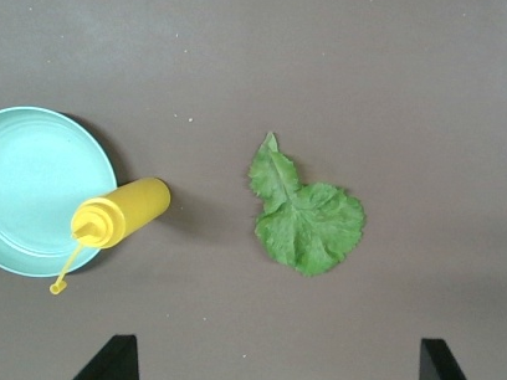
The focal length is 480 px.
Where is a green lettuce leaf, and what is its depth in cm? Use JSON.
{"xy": [310, 225], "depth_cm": 55.5}
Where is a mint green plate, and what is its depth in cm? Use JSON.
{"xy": [26, 165], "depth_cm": 56.3}
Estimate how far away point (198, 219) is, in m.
0.569
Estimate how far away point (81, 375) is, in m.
0.124
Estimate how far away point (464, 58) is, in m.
0.531
